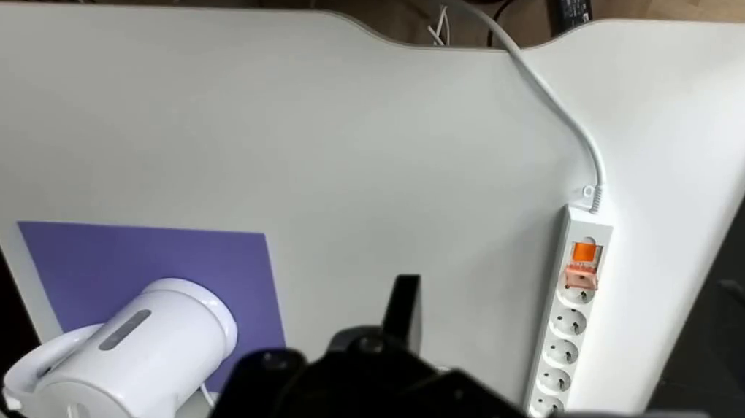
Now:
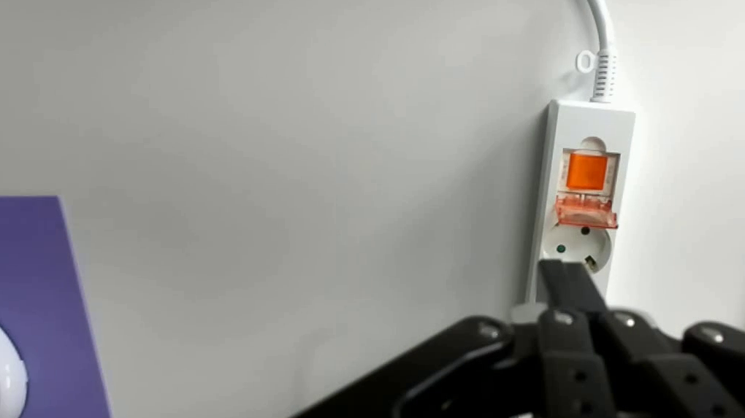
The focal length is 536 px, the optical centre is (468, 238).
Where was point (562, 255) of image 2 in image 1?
[566, 292]
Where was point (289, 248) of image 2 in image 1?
[404, 269]
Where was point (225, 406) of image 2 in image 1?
hidden
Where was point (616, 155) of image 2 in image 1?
[601, 246]
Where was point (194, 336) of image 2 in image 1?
[341, 312]
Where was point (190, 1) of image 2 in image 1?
[356, 133]
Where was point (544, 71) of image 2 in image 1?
[564, 187]
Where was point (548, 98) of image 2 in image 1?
[565, 201]
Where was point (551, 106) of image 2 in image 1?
[566, 208]
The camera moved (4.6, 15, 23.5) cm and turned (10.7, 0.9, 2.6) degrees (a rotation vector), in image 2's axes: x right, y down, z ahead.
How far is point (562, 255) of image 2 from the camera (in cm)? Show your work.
Match in image 1: (566, 292)
Lens distortion: small
Without the rotation = (566, 292) rotated by (-10.7, -0.9, -2.6) degrees = (565, 391)
Parallax in y = 391 - 255 = 136 px
Pixels from centre = 391 - 238 = 153 px
Depth = (focal length × move down - pixels from centre × move ahead) / parallax = (536 × 15 - 153 × 23.5) / 136 = (8040 - 3595.5) / 136 = 4444.5 / 136 = 32.7 cm
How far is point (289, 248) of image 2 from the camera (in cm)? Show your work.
Match in image 1: (404, 269)
Lens distortion: small
Without the rotation = (404, 269) rotated by (-10.7, -0.9, -2.6) degrees = (397, 375)
Parallax in y = 375 - 248 = 127 px
Pixels from centre = 375 - 238 = 137 px
Depth = (focal length × move down - pixels from centre × move ahead) / parallax = (536 × 15 - 137 × 23.5) / 127 = (8040 - 3219.5) / 127 = 4820.5 / 127 = 38.0 cm
